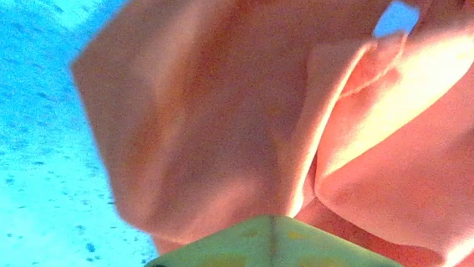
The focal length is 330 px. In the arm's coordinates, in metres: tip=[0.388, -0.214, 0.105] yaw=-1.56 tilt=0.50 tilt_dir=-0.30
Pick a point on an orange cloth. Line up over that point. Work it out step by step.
Orange cloth: at (244, 97)
Going straight down, the gripper lands at: (250, 184)
Error right in the image ~ -0.002 m
Error up in the image ~ 0.044 m
Image right, in the arm's axes = (cos(yaw), sin(yaw)) = (cos(-1.56), sin(-1.56)) = (0.011, -1.000)
Image up, in the arm's axes = (-sin(yaw), cos(yaw)) = (1.000, 0.011)
Move = error right * image right + error up * image up = -0.002 * (0.011, -1.000) + 0.044 * (1.000, 0.011) = (0.044, 0.002) m
Goal = tip + move = (0.388, -0.214) + (0.044, 0.002) = (0.432, -0.212) m
Distance to move = sqrt(0.044**2 + 0.002**2) = 0.044 m
Lined up already (within 0.02 m)? 0.044 >= 0.02, so no
